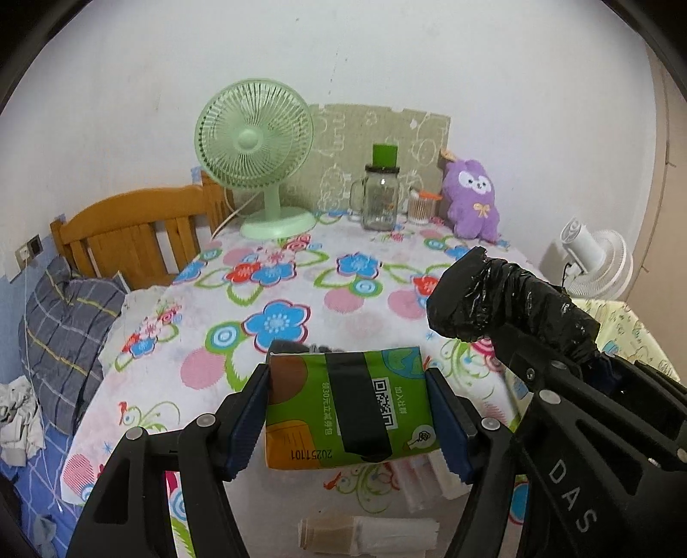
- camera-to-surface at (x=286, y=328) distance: 308 mm
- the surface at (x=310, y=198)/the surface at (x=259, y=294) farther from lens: the surface at (x=310, y=198)
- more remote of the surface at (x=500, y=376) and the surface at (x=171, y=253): the surface at (x=171, y=253)
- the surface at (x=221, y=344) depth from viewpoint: 282 mm
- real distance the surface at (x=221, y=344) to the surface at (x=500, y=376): 319 mm
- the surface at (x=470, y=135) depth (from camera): 533 mm
